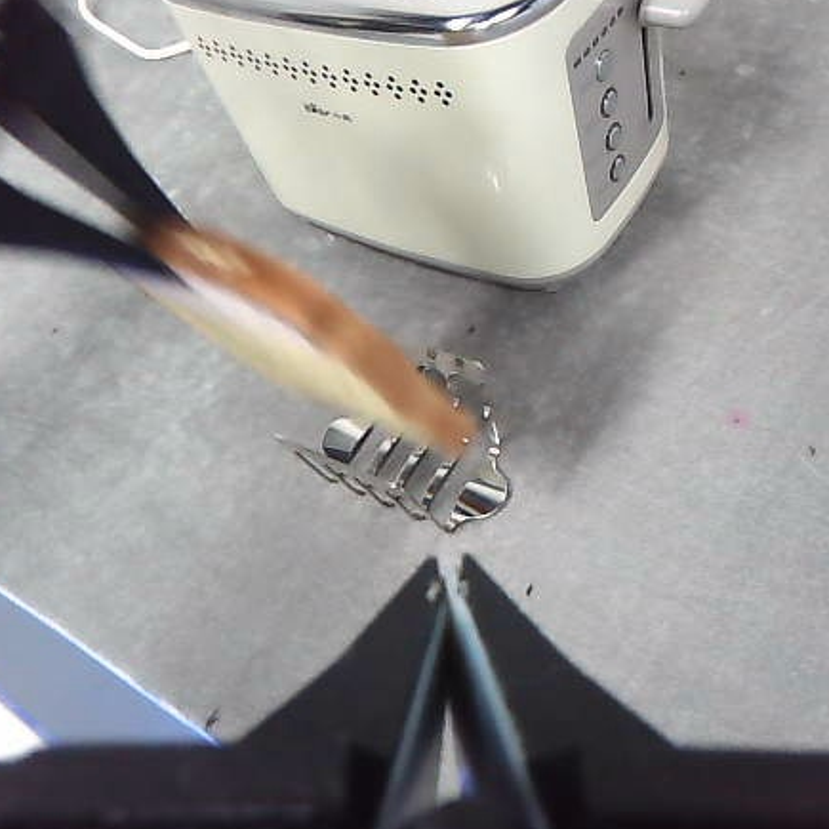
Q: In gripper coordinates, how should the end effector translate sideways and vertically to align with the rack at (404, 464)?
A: It's 2 cm to the left and 12 cm down.
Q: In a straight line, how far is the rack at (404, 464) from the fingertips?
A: I estimate 34 cm.
